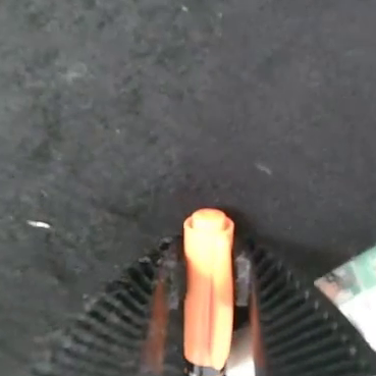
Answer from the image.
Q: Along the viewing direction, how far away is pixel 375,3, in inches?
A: The camera is separated from pixel 375,3 by 4.4 in.
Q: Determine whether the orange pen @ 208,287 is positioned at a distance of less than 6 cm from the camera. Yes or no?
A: no
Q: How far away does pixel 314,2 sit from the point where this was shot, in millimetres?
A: In this image, the depth of pixel 314,2 is roughly 114 mm.
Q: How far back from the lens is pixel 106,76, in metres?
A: The z-distance from the camera to pixel 106,76 is 0.126 m.
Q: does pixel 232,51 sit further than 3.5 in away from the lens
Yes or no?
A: yes
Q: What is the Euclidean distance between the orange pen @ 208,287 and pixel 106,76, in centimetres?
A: distance from the orange pen @ 208,287 to pixel 106,76 is roughly 6.3 cm
